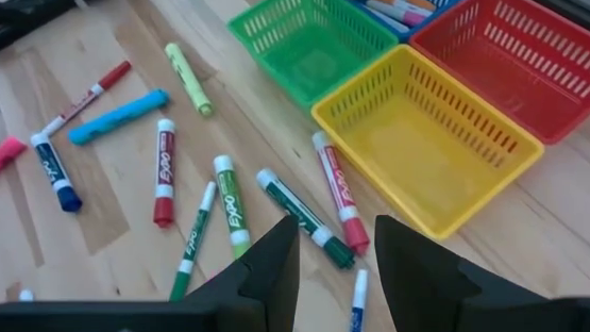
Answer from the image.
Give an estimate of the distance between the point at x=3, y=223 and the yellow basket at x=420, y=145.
44.7 cm
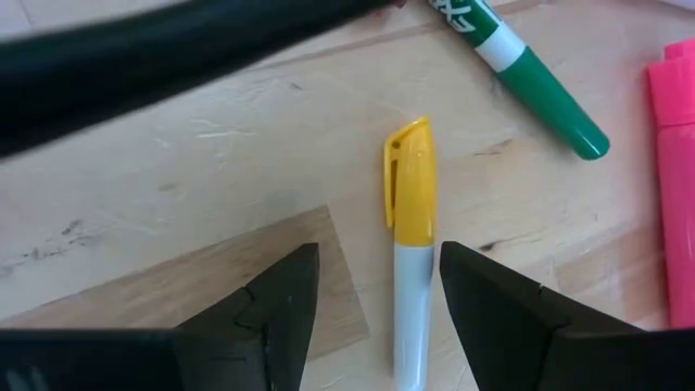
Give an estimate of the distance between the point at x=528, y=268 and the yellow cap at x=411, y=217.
3.8 cm
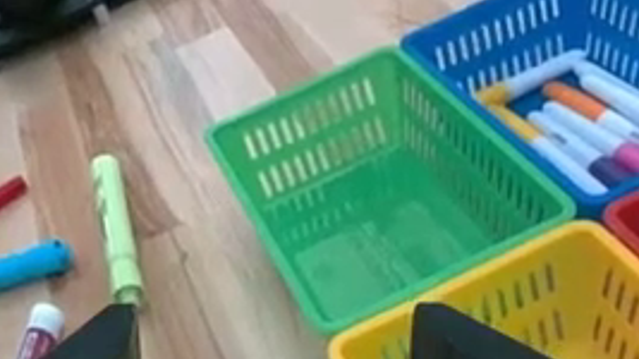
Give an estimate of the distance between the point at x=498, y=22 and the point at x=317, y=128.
11.2 cm
